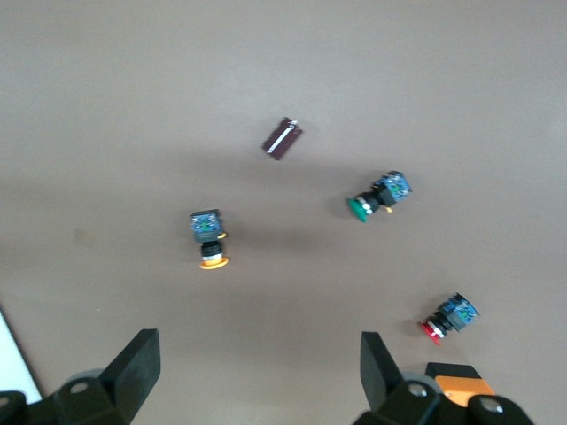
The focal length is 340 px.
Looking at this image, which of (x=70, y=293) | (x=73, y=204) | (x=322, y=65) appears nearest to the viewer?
(x=322, y=65)

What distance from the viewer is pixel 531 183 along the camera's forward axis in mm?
478

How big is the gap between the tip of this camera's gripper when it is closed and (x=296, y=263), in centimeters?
34.3

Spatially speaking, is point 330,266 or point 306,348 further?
point 306,348

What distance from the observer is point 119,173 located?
0.470 metres

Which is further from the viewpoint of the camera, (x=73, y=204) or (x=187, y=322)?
(x=187, y=322)

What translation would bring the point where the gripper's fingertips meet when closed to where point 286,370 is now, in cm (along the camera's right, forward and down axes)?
(1.2, 38.6, 19.3)

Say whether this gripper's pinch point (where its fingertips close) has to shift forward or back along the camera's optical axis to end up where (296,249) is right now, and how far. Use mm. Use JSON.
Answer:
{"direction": "forward", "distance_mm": 336}

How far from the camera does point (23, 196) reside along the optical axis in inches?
18.77

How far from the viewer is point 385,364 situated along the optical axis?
4.69 inches

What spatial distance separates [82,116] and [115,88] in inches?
2.32

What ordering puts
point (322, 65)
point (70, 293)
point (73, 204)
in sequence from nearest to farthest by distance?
point (322, 65), point (73, 204), point (70, 293)

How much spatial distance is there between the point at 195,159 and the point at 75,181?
17.1cm

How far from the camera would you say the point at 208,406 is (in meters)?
0.566

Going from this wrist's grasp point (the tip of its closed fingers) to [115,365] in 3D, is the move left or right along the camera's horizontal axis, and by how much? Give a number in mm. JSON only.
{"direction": "left", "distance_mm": 49}

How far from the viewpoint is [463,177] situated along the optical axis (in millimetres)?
475

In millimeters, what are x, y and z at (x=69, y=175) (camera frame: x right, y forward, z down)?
(-299, 470, -53)

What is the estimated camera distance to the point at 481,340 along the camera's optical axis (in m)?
0.539

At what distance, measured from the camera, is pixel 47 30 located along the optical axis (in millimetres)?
426

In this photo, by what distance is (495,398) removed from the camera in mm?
97

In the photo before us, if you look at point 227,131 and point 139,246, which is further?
point 139,246

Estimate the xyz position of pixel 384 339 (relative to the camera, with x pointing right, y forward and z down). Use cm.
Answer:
(15.6, 53.7, 19.8)

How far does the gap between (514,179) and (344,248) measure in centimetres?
25.6

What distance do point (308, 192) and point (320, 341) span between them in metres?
0.238

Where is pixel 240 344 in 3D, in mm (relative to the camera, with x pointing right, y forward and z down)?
(-71, 537, 206)

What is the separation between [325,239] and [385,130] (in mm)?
172

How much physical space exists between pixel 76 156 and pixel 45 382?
379 mm
